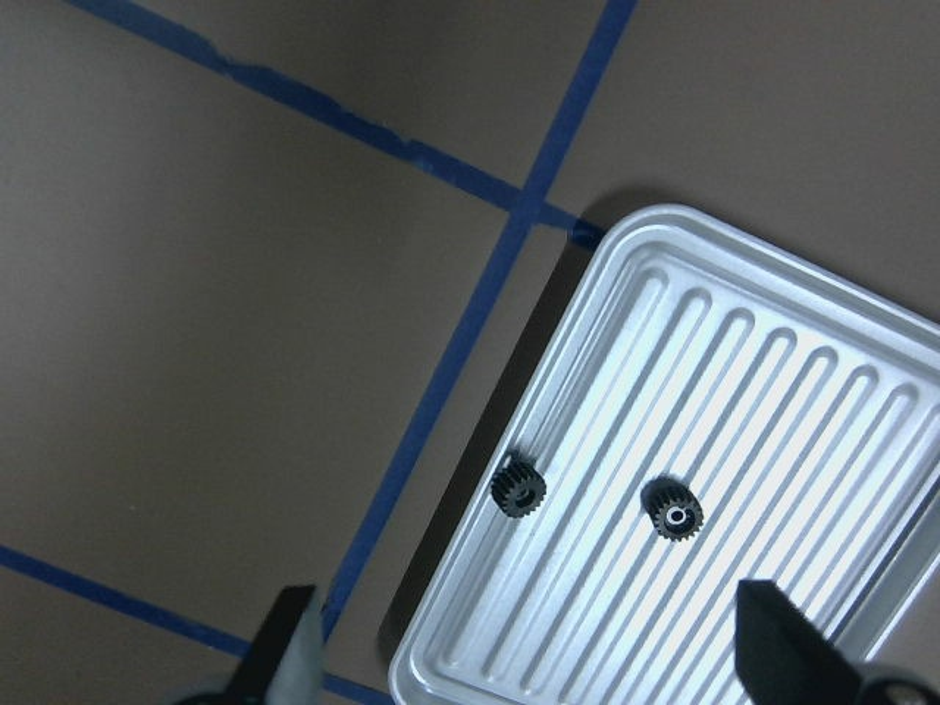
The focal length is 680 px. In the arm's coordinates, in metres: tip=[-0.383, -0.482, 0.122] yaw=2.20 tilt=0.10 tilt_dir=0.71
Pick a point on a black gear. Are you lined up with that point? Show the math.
Black gear: at (517, 488)
Where the gripper would land: (498, 421)
Offset right in the image ≈ 0.007 m
Offset up in the image ≈ -0.023 m
Image right, in the arm's axes = (cos(yaw), sin(yaw)) = (cos(2.20), sin(2.20)) = (-0.589, 0.808)
Image up, in the arm's axes = (-sin(yaw), cos(yaw)) = (-0.808, -0.589)
Move = offset right * image right + offset up * image up = 0.007 * (-0.589, 0.808) + (-0.023) * (-0.808, -0.589) = (0.014, 0.019) m
Target = tip + move = (-0.383, -0.482) + (0.014, 0.019) = (-0.369, -0.463) m
Length of the move = sqrt(0.014^2 + 0.019^2) = 0.024 m
Lined up (within 0.02 m)? 0.024 >= 0.02, so no
